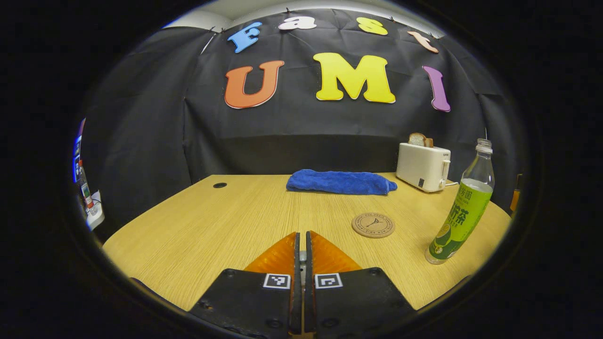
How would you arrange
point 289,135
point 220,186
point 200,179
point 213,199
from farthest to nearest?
point 200,179 > point 289,135 > point 220,186 > point 213,199

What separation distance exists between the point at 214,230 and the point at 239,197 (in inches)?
6.61

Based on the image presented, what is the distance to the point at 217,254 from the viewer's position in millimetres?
173

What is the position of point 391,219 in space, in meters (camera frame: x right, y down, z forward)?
(0.181, 0.104, 0.251)

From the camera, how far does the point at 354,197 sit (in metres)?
0.377

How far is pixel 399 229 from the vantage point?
0.217 m

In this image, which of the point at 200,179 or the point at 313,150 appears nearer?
the point at 313,150

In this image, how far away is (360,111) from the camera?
0.487 metres

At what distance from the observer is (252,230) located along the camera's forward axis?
250 mm

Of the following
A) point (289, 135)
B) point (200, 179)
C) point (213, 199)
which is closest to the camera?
point (213, 199)

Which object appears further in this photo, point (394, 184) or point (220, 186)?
point (220, 186)

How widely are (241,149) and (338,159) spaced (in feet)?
1.295

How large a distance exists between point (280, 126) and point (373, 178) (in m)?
0.390

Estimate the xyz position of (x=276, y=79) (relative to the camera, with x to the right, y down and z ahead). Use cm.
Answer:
(-10.6, -45.4, 51.6)

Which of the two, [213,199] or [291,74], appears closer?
[213,199]

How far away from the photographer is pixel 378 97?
1.505 feet

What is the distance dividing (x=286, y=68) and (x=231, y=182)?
1.958 feet

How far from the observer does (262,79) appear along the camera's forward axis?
527 millimetres

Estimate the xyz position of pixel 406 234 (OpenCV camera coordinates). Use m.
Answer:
(0.186, 0.123, 0.199)

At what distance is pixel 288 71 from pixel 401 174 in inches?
25.86

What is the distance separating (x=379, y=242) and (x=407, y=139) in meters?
0.496

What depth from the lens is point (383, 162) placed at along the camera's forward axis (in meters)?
0.534

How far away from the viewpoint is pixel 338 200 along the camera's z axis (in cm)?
36.3
